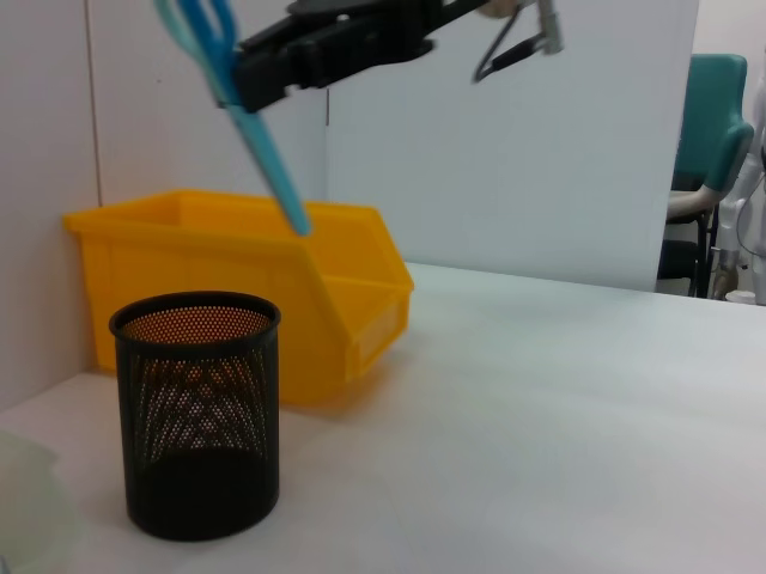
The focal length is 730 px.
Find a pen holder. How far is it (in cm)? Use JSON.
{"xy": [198, 377], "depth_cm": 33.5}
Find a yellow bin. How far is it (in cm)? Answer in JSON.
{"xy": [339, 284], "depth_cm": 58.9}
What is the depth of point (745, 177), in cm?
204.8
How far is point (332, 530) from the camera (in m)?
0.371
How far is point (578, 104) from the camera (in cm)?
79.4
